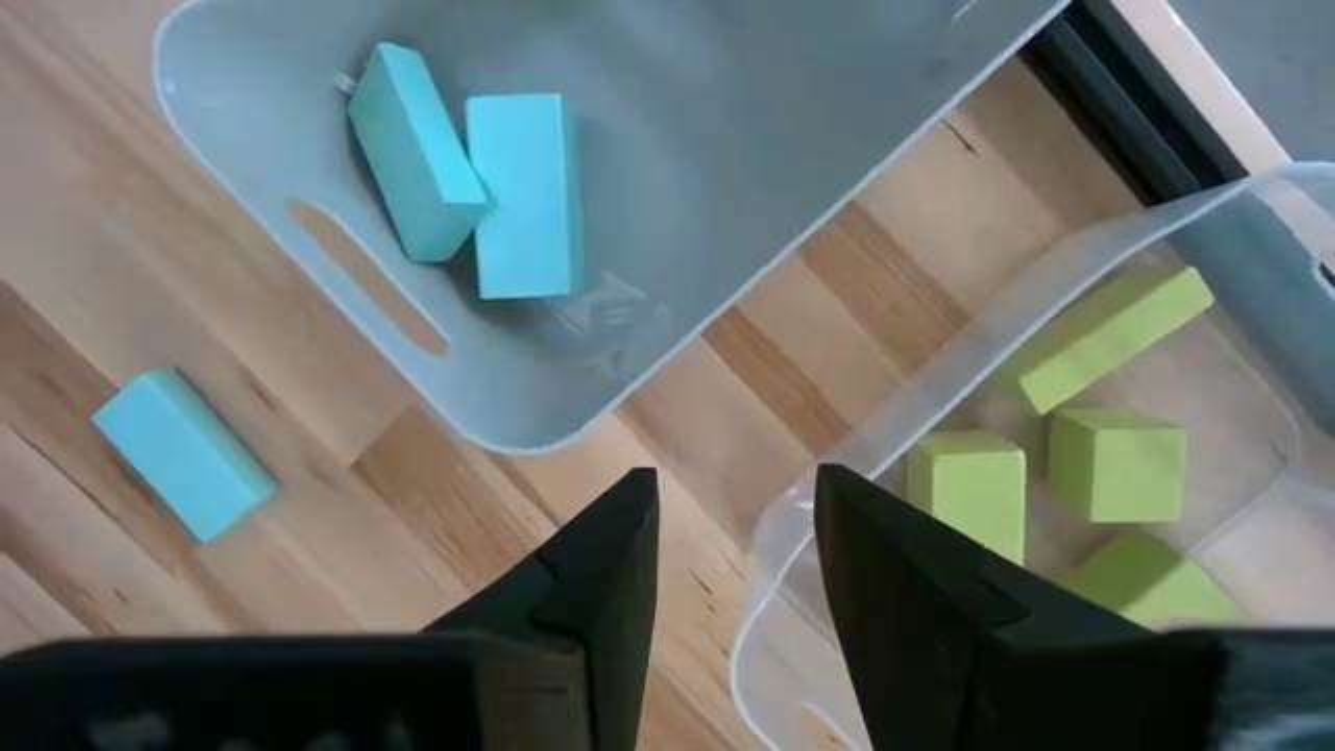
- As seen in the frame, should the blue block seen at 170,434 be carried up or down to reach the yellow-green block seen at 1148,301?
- up
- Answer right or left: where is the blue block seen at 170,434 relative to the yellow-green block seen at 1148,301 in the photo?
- left
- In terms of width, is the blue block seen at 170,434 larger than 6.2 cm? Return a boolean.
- false
